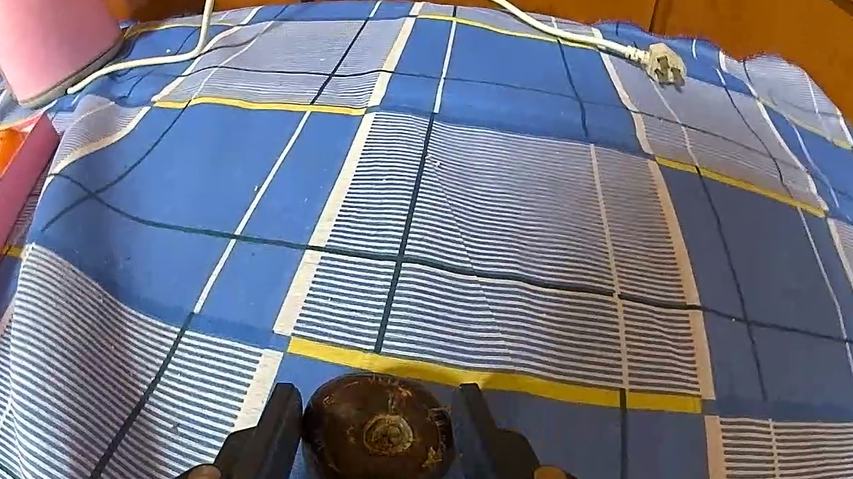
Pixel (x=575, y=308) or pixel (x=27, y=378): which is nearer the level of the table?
Pixel (x=575, y=308).
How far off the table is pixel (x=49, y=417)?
2.6 cm.
